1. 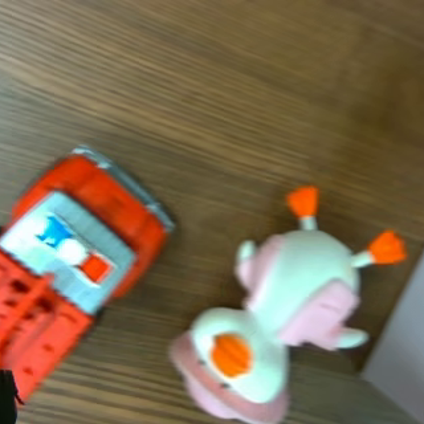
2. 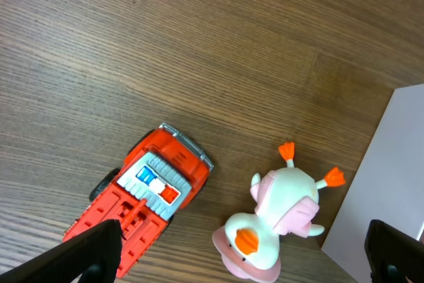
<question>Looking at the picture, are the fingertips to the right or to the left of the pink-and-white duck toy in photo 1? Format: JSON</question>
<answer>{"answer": "left"}</answer>
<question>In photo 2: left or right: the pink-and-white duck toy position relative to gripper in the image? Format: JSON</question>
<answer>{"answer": "right"}</answer>
